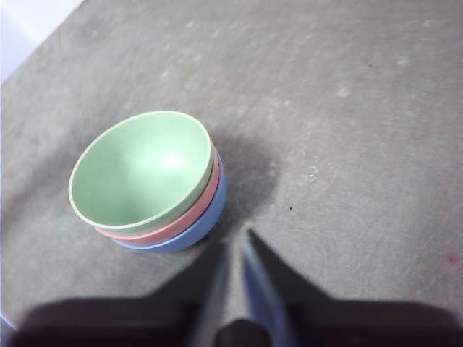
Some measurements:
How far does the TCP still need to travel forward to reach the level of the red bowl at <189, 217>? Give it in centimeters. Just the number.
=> 15.8
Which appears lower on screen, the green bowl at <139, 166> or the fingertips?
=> the fingertips
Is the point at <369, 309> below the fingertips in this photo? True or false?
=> true
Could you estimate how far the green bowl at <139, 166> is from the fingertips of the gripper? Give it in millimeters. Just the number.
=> 299
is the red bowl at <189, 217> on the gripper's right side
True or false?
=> false
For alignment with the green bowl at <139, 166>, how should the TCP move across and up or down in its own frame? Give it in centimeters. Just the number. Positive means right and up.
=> (-12.1, -6.7)
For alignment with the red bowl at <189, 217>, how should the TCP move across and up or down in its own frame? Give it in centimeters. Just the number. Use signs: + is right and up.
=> (-4.5, -8.0)
